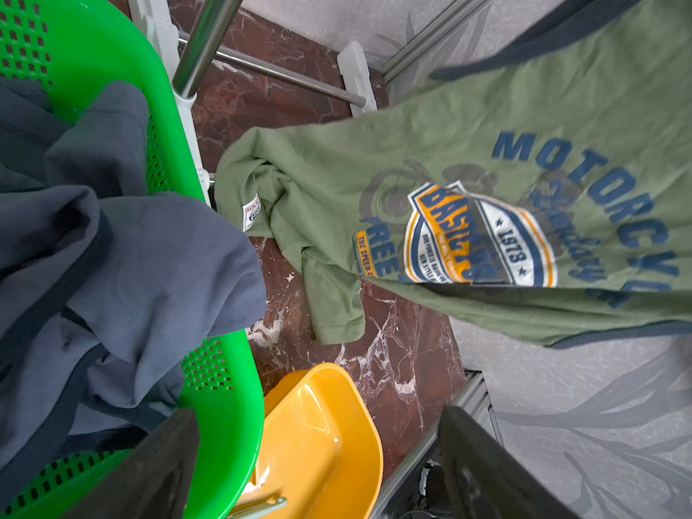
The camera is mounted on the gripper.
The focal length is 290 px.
Which lies at a shorter distance from the camera: point [152, 379] or point [641, 501]? Return JSON. -> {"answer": "point [152, 379]"}
Along the viewing direction, how far away is point [329, 149] (metres)? A rough figure will do. Return JSON. -> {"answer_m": 0.33}
Roughly how far is point [152, 379] from point [374, 254] in the actual scene (metres)? A rough figure will do. Return JSON. -> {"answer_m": 0.24}
How far away from the viewer does point [203, 496] sit (metres)? A rough figure will do. Return JSON. -> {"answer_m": 0.19}
If I drew a straight line from point [203, 496] to point [472, 239], how long would it be (metres)? A rough figure will do. Return JSON. -> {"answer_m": 0.30}
